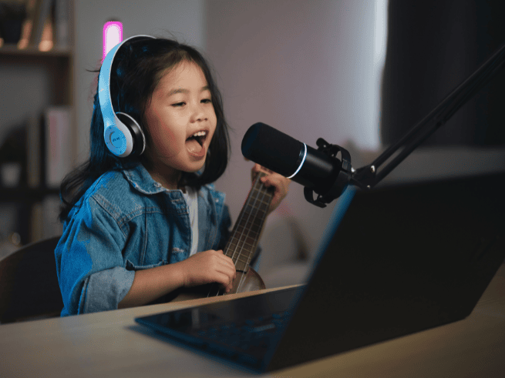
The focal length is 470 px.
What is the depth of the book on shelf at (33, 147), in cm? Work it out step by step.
Opposite edges: (33, 116), (33, 188)
Physical size ≈ 33.4 cm
Size in pixels = 188 − 116 = 72 px
Depth = focal length × physical size ÷ size in pixels = 470 × 33.4 ÷ 72 = 218.0 cm
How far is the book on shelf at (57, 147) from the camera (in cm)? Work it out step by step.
Opposite edges: (56, 106), (56, 187)
Physical size ≈ 37.8 cm
Size in pixels = 187 − 106 = 81 px
Depth = focal length × physical size ÷ size in pixels = 470 × 37.8 ÷ 81 = 219.3 cm
